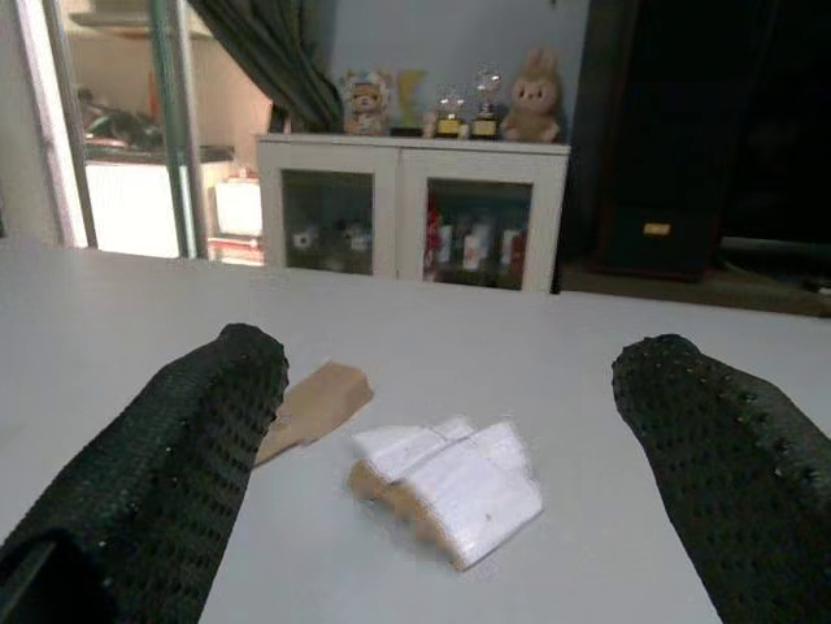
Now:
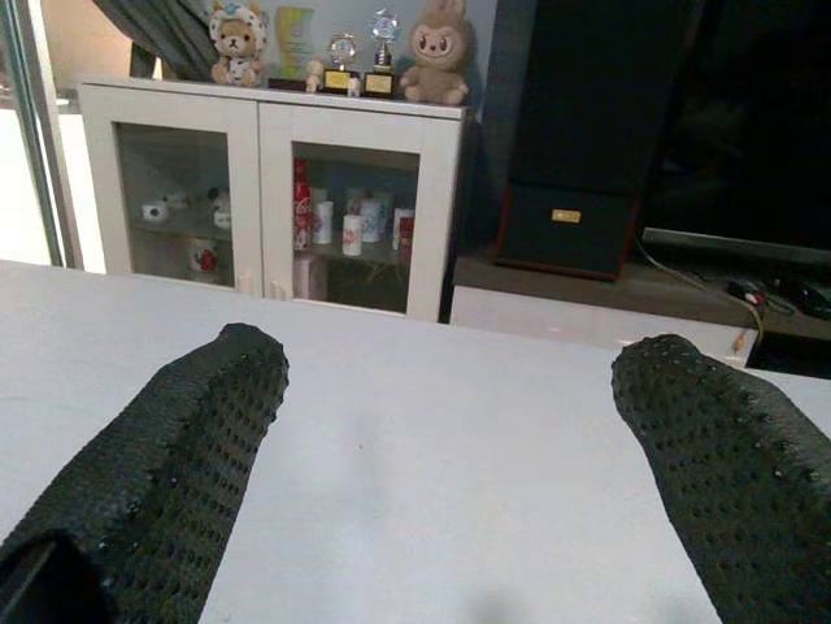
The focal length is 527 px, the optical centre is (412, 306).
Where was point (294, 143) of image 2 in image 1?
[429, 179]
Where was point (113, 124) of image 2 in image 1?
[282, 171]
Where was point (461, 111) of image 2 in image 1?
[567, 147]
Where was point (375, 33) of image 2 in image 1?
[480, 87]
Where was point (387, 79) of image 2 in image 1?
[491, 124]
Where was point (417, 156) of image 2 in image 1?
[530, 186]
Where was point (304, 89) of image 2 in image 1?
[421, 135]
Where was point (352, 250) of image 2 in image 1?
[472, 264]
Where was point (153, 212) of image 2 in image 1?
[302, 240]
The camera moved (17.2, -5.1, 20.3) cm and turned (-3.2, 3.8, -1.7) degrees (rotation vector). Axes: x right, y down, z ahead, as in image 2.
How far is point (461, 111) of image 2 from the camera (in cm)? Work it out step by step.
In image 1: (567, 147)
Lens distortion: small
Corrected for the turn = (567, 147) rotated by (3.2, -3.8, 1.7) degrees = (537, 122)
Shift in x = 537 - 461 = 76 px
Pixels from centre = 537 - 412 = 125 px
Depth = (focal length · move right - pixels from centre · move ahead) / shift = (527 · 17.2 - 125 · 20.3) / 76 = (9064.4 - 2537.5) / 76 = 6526.9 / 76 = 85.9 cm
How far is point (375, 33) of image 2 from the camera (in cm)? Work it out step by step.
In image 1: (480, 87)
Lens distortion: small
Corrected for the turn = (480, 87) rotated by (3.2, -3.8, 1.7) degrees = (453, 55)
Shift in x = 453 - 375 = 78 px
Pixels from centre = 453 - 412 = 41 px
Depth = (focal length · move right - pixels from centre · move ahead) / shift = (527 · 17.2 - 41 · 20.3) / 78 = (9064.4 - 832.3) / 78 = 8232.1 / 78 = 105.5 cm
